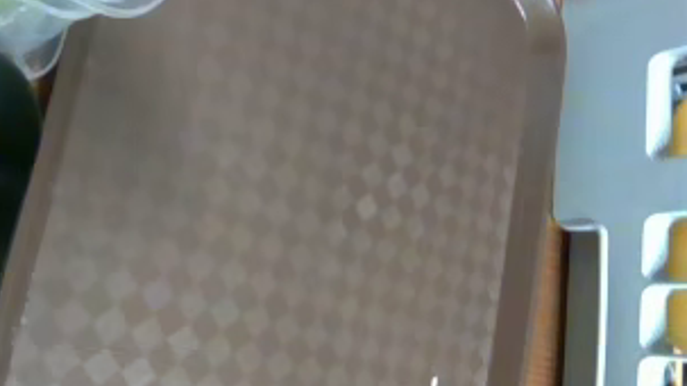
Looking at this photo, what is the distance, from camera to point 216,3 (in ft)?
1.136

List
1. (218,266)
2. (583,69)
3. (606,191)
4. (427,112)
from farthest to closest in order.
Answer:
(583,69)
(606,191)
(427,112)
(218,266)

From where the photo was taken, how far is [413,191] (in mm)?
415

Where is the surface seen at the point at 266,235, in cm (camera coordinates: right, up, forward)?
(-3.8, -2.0, 34.9)

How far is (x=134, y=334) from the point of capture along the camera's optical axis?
0.982 feet

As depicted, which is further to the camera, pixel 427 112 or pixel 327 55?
pixel 427 112

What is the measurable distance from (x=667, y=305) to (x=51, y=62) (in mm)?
349

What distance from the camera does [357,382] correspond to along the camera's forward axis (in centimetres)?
37.5

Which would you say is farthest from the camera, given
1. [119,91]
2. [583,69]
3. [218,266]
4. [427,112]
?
[583,69]

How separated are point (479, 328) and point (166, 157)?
0.214m

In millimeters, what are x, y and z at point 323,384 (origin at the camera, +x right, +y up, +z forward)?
(-11, -94, 361)

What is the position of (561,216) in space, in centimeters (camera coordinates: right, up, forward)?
(12.7, -1.6, 47.6)

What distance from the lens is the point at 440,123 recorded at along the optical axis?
0.434 meters

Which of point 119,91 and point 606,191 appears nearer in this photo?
point 119,91

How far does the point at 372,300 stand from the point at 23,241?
0.185 m

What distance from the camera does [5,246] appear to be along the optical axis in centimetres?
25.5

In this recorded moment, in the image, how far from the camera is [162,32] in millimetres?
325

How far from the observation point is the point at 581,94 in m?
0.491

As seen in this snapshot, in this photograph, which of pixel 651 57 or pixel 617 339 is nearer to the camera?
pixel 617 339

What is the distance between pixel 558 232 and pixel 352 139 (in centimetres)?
17.3

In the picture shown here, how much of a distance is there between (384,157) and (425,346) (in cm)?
10.4

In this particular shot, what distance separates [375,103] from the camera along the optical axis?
40.4 cm

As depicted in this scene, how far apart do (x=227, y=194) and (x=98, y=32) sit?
3.59 inches
